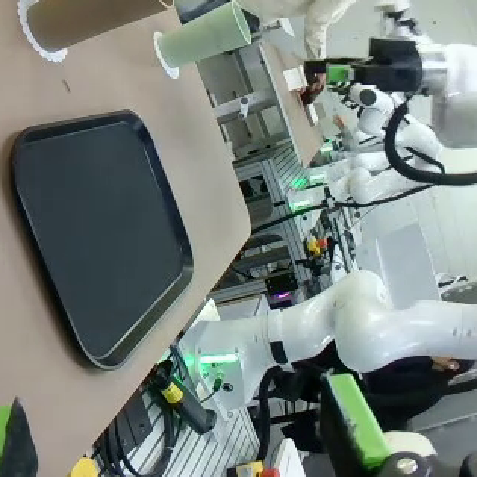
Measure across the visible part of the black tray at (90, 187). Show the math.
Real size ≈ 26.4 cm
Edge pixels: (65, 122), (145, 335)
Size in the image = √((145 - 65)² + (335 - 122)²) = 228 px
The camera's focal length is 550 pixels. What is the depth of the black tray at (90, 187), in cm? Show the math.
Depth = focal length · real size / size in the image = 550 · 26.4 / 228 = 63.7 cm
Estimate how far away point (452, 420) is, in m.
3.133
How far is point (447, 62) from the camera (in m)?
0.808
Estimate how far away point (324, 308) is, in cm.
101.8
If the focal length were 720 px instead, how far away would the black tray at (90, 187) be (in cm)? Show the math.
Depth = focal length · real size / size in the image = 720 · 26.4 / 228 = 83.4 cm
